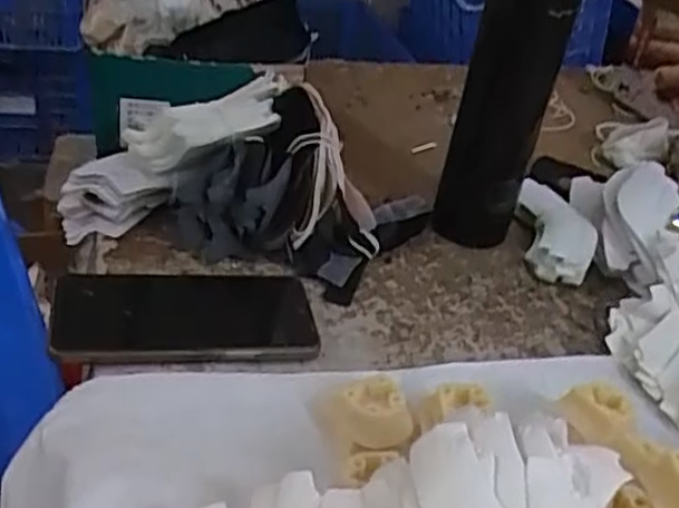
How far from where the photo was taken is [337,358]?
1.661 ft

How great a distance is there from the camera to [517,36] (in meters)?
0.57

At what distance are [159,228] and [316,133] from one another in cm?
13.9

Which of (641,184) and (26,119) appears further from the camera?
(26,119)

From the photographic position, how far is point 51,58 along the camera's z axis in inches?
68.46

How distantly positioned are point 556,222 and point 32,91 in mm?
1524

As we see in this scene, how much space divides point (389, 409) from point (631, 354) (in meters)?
0.19

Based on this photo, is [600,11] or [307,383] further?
[600,11]

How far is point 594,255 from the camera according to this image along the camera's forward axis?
62.7cm

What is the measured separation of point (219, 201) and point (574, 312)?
0.28m

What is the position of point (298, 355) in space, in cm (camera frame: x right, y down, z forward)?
(-2.6, 6.3, 48.5)

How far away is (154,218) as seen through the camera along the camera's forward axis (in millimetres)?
582

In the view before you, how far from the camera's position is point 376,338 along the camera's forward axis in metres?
0.52

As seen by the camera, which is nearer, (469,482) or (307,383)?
(469,482)

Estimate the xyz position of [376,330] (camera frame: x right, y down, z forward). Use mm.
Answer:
(25, 52, 530)

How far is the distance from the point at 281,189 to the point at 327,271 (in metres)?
0.07

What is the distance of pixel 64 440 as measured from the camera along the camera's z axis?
0.41 metres

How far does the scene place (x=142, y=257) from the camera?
0.55 m

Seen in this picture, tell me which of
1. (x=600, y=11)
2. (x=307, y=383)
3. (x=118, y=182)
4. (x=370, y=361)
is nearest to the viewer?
(x=307, y=383)

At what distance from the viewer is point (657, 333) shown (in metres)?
0.53

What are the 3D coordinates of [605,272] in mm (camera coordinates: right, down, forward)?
(211, 14, 626)

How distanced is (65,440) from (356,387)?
0.16 meters

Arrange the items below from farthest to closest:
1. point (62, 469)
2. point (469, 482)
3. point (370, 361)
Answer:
1. point (370, 361)
2. point (62, 469)
3. point (469, 482)
